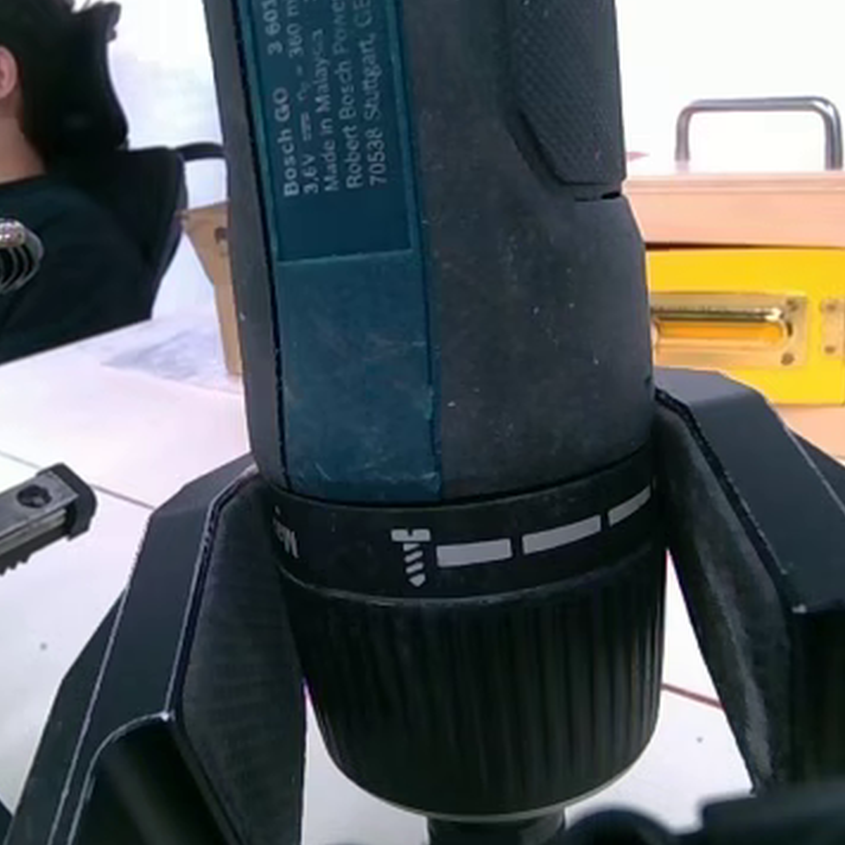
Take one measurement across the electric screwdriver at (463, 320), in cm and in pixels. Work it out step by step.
Actual size ≈ 3.5 cm
Opposite edges: (244, 342), (647, 302)
Size in pixels = √((647 − 244)² + (342 − 302)²) = 405 px
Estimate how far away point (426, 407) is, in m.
0.07
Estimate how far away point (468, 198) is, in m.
0.07
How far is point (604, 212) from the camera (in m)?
0.07
